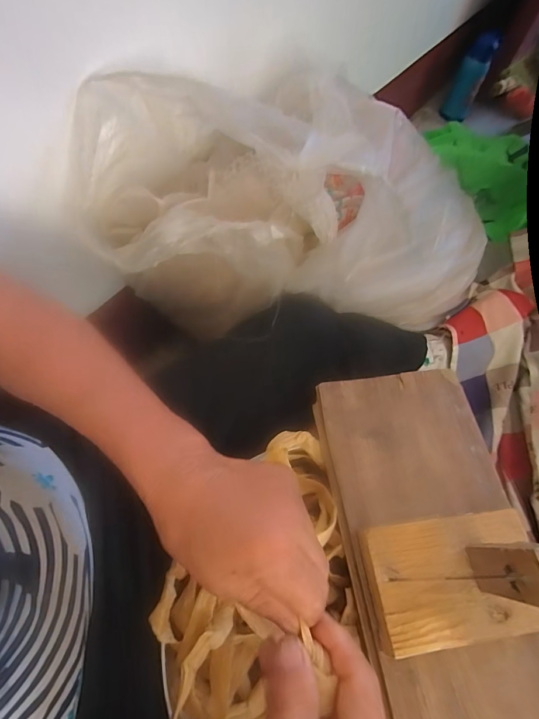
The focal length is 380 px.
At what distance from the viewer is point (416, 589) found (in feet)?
0.982

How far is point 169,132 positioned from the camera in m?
0.457

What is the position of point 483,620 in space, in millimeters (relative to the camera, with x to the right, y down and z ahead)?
(165, 201, 293)

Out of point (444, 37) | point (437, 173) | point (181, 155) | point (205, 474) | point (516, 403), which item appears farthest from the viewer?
point (444, 37)

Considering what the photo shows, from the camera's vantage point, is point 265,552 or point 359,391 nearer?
point 265,552

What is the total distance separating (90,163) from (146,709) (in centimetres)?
52.3

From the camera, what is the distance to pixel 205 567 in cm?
20.4

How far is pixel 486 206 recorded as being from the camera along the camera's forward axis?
1.018 metres

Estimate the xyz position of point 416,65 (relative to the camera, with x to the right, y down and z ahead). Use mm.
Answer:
(366, -733, 945)

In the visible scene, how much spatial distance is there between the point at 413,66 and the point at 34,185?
984 millimetres

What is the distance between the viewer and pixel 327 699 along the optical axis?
7.88 inches

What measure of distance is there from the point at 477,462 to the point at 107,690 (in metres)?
0.410

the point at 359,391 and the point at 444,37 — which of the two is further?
the point at 444,37

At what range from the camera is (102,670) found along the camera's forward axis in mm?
361

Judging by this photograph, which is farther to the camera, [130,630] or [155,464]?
[130,630]

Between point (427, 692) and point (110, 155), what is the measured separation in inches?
21.76

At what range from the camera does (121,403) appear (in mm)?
244

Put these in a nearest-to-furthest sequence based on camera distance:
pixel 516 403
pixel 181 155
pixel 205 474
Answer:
pixel 205 474, pixel 181 155, pixel 516 403

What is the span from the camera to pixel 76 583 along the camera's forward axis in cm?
27.0

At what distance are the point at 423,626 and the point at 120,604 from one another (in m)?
0.302

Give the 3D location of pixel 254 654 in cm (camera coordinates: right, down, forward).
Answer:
(-1.4, 25.8, 33.2)

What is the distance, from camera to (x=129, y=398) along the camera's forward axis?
25.0cm

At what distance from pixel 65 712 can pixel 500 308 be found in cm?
76.7
